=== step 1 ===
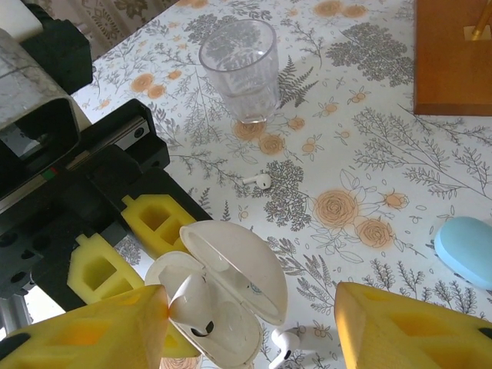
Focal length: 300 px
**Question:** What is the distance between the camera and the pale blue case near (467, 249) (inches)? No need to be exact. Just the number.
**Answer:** 9

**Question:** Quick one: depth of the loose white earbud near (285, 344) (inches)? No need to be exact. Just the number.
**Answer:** 9

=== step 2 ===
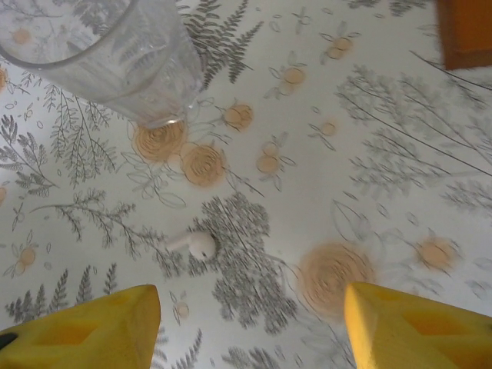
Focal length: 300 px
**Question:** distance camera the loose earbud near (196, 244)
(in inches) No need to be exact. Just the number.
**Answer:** 7

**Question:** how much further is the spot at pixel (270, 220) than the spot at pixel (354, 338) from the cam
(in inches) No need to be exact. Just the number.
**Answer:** 4

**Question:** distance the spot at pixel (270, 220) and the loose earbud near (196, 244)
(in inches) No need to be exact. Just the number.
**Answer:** 2

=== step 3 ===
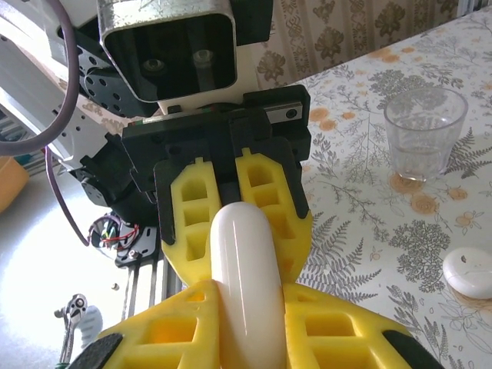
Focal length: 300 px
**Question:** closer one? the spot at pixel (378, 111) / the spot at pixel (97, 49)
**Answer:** spot at pixel (97, 49)

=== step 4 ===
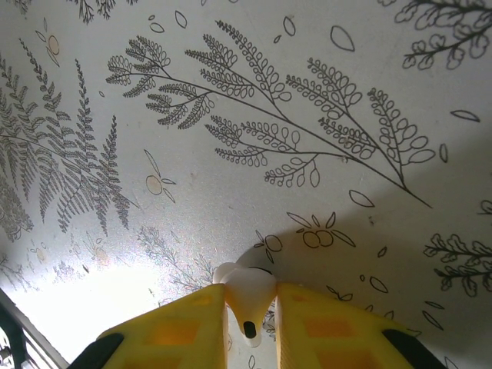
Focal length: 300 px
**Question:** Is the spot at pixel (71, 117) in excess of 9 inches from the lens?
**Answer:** nope

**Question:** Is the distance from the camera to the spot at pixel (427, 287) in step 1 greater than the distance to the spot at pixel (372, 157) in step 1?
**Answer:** nope

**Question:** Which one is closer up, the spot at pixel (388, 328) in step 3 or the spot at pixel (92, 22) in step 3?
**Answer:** spot at pixel (388, 328) in step 3

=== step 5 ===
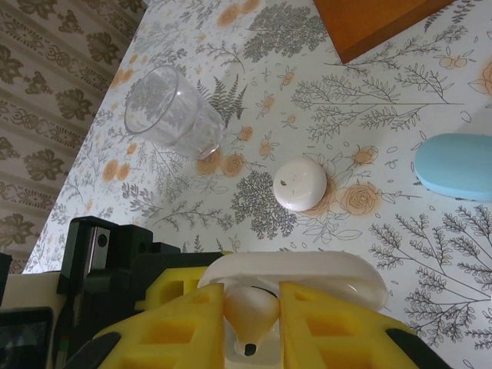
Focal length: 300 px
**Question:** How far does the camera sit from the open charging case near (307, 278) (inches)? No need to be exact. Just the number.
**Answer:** 4

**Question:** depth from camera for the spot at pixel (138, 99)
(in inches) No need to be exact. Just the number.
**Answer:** 13

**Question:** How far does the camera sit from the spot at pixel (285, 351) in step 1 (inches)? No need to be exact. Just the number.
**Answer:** 9

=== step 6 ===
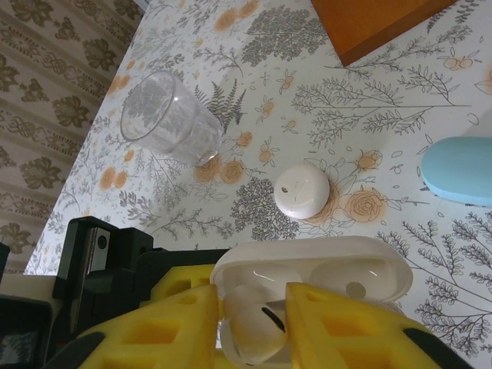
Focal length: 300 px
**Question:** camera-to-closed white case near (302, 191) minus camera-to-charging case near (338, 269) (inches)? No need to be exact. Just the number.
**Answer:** 6

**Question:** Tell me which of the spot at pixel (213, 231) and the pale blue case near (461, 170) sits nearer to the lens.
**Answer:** pale blue case near (461, 170)

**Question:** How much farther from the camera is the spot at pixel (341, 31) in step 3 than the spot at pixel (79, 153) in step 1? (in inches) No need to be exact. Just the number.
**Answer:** 21

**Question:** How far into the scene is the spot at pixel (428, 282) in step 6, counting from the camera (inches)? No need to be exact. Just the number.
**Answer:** 8

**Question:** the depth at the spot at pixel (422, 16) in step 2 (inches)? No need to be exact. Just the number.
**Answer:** 7

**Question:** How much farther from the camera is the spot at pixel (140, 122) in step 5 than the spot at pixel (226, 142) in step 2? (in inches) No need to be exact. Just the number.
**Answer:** 5

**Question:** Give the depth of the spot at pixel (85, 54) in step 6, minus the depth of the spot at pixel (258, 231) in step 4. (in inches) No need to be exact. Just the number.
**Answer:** 21

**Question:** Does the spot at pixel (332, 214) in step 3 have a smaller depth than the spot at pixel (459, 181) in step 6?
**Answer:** nope

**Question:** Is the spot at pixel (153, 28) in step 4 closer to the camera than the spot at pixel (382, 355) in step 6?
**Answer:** nope

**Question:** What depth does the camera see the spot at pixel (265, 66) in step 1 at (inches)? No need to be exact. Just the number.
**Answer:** 12

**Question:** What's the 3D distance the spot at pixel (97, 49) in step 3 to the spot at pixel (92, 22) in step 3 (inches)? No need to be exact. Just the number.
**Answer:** 1

